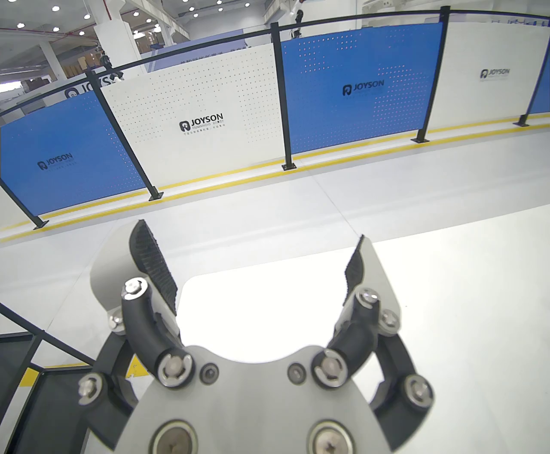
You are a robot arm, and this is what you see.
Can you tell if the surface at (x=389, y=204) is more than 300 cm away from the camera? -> No.
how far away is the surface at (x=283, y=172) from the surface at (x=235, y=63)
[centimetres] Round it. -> 98 cm.
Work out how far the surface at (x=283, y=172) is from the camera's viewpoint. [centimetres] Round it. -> 204 cm.
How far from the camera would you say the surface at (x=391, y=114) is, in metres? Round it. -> 1.95 m.
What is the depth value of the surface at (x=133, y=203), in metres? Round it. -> 2.15 m.
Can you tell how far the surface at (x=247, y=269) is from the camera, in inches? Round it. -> 18 in.
